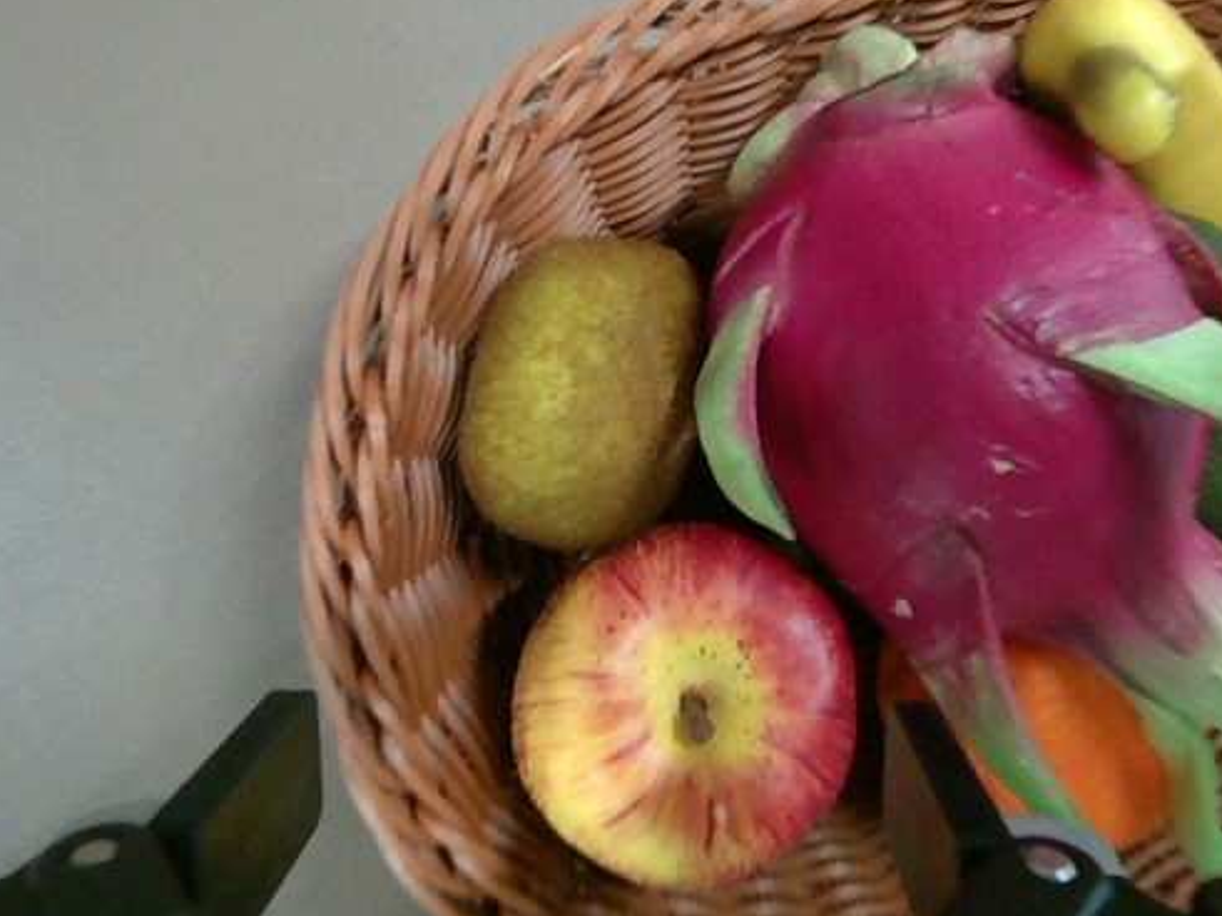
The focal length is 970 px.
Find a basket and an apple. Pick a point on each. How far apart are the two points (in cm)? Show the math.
Basket: pixel (611, 133), depth ≈ 20.4 cm
Apple: pixel (688, 673), depth ≈ 18.5 cm
Offset across the image ≈ 11.0 cm
Depth offset = 20.4 - 18.5 = 1.9 cm
Distance = √(offset across the image² + depth offset²) = √(11.0² + 1.9²) = 11.2 cm
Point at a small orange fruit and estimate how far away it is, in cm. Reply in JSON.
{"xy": [1086, 728], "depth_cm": 20.6}
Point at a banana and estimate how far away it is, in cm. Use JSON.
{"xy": [1113, 56], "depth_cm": 17.8}
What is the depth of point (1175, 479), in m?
0.173
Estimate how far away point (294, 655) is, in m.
0.236
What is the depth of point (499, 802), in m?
0.198
